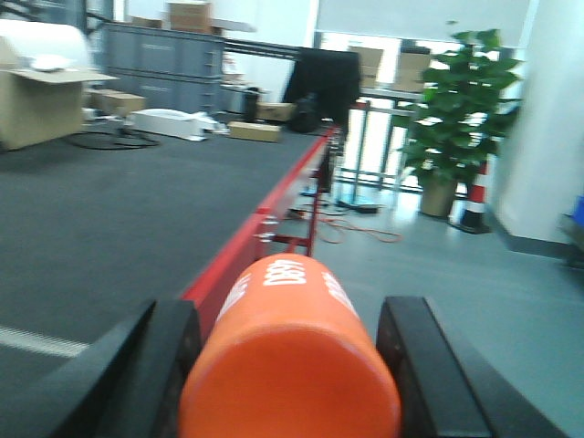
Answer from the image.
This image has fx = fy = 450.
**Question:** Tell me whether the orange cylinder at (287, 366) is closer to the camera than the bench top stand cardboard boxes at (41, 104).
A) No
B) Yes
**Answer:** B)

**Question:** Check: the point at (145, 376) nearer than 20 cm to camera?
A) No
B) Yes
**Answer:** B)

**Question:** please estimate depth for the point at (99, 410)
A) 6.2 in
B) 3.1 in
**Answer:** B)

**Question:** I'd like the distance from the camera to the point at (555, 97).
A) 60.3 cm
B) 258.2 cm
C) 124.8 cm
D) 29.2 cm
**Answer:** B)

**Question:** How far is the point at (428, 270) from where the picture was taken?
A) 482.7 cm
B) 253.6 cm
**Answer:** B)

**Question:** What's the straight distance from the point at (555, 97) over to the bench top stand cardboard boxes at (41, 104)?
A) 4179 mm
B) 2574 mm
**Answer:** B)

